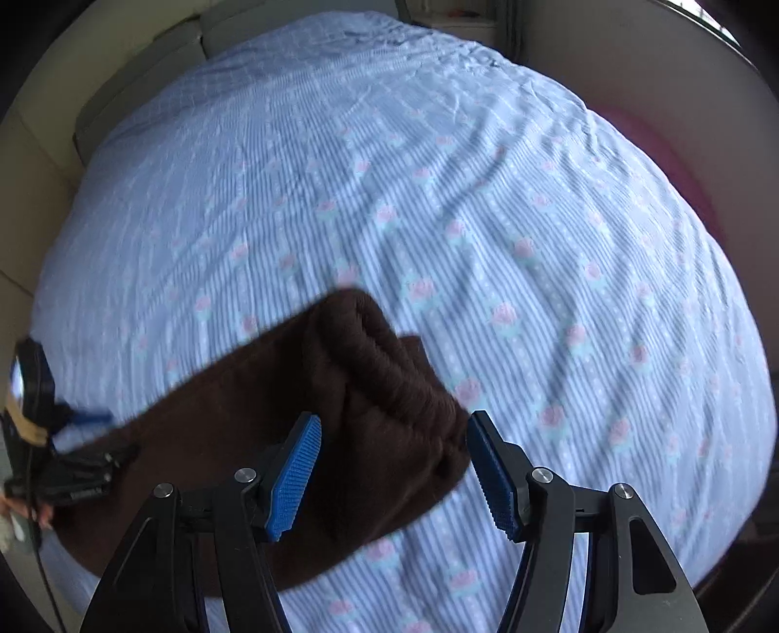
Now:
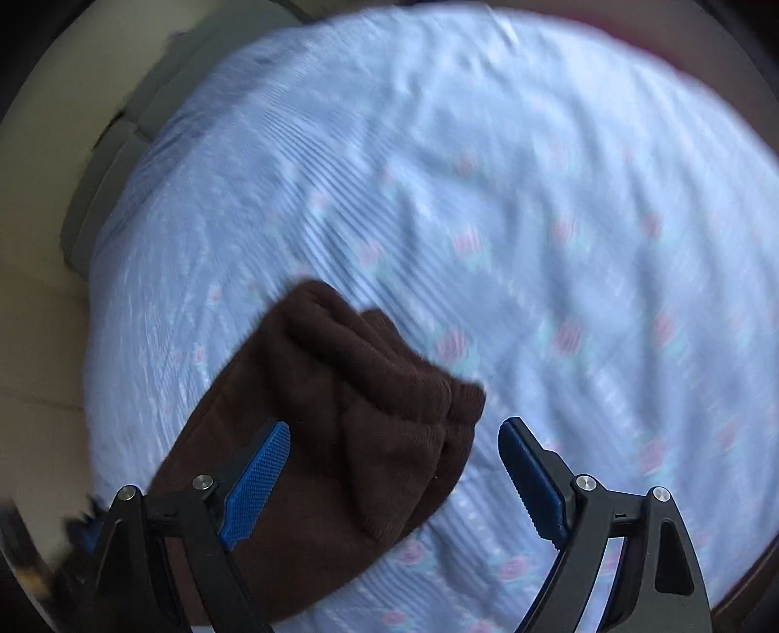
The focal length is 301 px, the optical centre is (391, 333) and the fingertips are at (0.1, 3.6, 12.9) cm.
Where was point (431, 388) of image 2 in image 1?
[441, 407]
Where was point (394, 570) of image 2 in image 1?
[359, 564]
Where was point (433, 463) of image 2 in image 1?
[426, 474]
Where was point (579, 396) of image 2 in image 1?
[551, 456]
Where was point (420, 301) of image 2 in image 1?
[454, 347]
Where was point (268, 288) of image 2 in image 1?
[304, 272]
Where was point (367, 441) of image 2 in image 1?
[378, 446]
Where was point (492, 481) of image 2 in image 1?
[468, 506]
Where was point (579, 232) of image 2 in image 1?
[586, 341]
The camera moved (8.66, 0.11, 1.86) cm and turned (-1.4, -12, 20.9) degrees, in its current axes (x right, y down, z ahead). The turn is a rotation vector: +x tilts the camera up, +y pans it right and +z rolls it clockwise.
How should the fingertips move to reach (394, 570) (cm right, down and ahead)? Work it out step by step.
Same point in image 1: (359, 564)
Lens distortion: too large to triangulate
Depth by eye ≈ 18.2 cm
Right of the camera ≈ 0.2 cm
Down from the camera ≈ 18.6 cm
Offset = (right, down, depth) - fingertips = (0.2, 18.6, 18.2) - (0.1, 3.6, 12.9) = (0.1, 15.0, 5.3) cm
Is that point where the fingertips would close? no
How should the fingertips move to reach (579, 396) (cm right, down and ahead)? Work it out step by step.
Same point in image 1: (551, 456)
Lens distortion: too large to triangulate
Depth by eye ≈ 17.6 cm
Right of the camera ≈ 13.0 cm
Down from the camera ≈ 4.4 cm
Offset = (right, down, depth) - fingertips = (13.0, 4.4, 17.6) - (0.1, 3.6, 12.9) = (12.9, 0.8, 4.7) cm
Is that point where the fingertips would close? no
